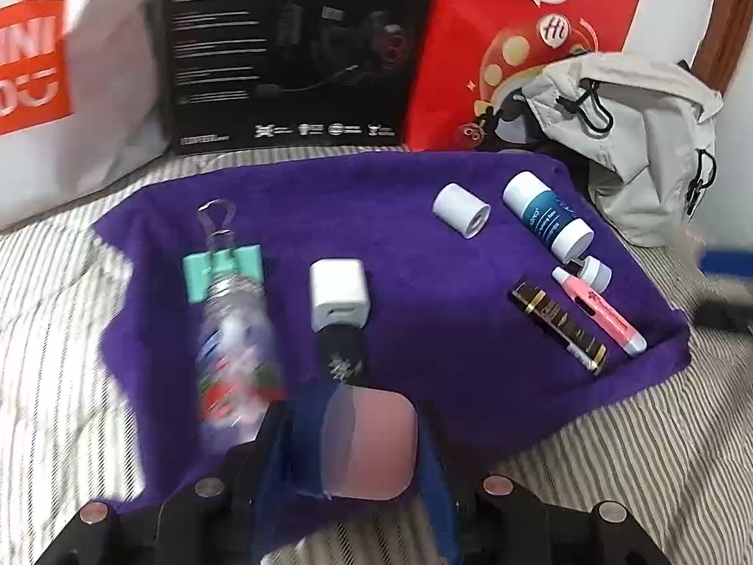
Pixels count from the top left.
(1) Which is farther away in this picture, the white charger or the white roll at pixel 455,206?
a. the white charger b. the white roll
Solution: b
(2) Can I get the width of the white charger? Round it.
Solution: 3 centimetres
